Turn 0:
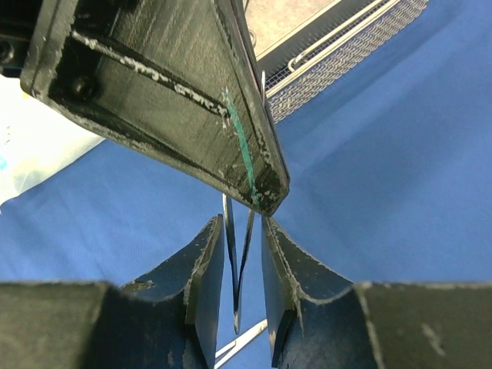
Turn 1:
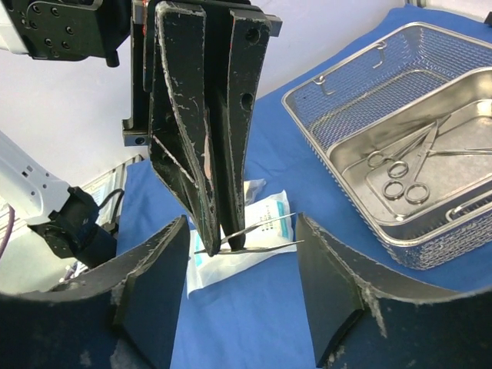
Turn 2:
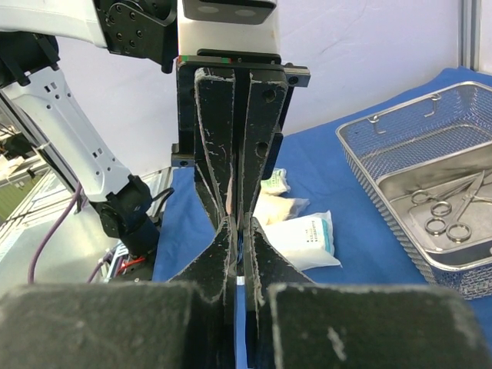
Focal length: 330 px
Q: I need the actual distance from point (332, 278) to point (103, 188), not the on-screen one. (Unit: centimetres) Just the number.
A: 35.1
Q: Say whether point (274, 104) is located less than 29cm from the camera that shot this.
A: Yep
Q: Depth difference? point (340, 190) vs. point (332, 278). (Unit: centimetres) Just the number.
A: 13.5
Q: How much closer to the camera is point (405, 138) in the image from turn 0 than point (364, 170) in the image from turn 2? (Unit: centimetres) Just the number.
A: 16.6
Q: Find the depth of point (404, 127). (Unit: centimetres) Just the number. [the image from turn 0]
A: 31.1
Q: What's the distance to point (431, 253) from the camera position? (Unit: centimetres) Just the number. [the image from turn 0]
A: 27.1
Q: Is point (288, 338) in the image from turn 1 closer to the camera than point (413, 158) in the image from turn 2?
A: Yep
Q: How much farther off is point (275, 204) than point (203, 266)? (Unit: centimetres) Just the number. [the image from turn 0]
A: 2.6
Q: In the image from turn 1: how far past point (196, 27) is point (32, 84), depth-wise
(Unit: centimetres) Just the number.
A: 52.9
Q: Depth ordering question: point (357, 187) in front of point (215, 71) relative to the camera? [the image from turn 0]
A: Nope
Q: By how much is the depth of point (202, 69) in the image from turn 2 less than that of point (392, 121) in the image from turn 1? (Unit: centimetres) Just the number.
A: 25.5
